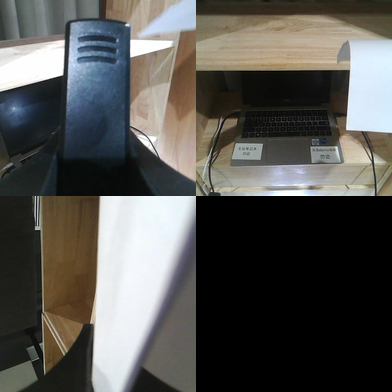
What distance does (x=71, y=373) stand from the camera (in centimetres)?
7.2

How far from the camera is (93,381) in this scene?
83 millimetres

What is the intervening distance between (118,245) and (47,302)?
0.689m

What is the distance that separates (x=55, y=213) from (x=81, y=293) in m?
0.332

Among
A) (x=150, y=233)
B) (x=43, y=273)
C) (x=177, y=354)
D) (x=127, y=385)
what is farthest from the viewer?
(x=43, y=273)

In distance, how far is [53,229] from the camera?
568mm

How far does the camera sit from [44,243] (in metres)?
0.591

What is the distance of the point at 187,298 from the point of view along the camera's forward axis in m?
0.204

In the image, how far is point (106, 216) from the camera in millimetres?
61

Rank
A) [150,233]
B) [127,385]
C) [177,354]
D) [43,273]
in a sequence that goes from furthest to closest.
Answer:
[43,273] > [177,354] > [127,385] > [150,233]

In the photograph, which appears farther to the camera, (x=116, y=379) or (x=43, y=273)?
(x=43, y=273)

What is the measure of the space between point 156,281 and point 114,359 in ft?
0.116

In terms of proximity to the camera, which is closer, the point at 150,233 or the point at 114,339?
the point at 150,233

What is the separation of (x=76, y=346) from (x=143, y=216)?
6.3 centimetres

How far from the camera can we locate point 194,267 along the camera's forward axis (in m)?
0.168

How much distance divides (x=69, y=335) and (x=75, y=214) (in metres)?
0.362

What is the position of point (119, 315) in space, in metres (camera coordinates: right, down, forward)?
(0.007, 0.007, 0.063)

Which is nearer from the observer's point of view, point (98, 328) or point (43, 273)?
point (98, 328)

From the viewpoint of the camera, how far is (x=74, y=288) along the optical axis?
30.01 inches

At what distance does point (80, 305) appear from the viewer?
771 millimetres

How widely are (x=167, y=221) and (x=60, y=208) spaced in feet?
1.842

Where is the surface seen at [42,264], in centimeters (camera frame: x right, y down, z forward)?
(-17.1, -9.2, 62.3)

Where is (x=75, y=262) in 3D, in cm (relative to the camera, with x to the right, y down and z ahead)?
(-7.5, -10.7, 66.8)
